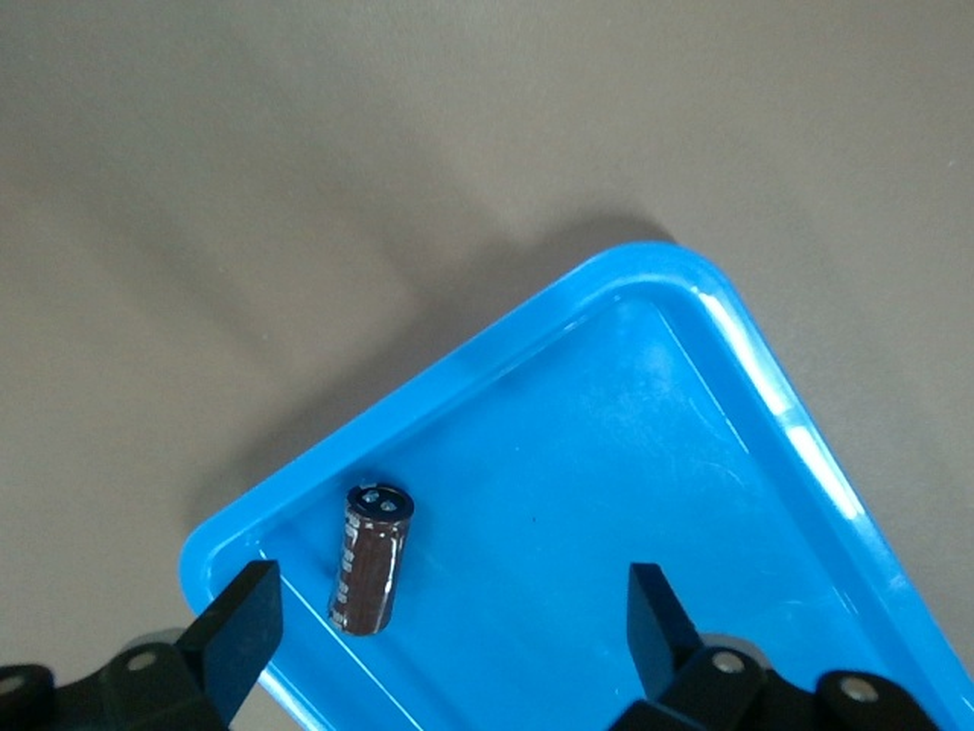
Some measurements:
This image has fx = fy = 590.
> Does the blue tray @ column 620, row 425 appear to the left or to the right of the dark cylindrical capacitor in the frame?
Right
> If the gripper were moved 4 centimetres forward, would its fingertips pass beyond the dark cylindrical capacitor? (Y/N)
N
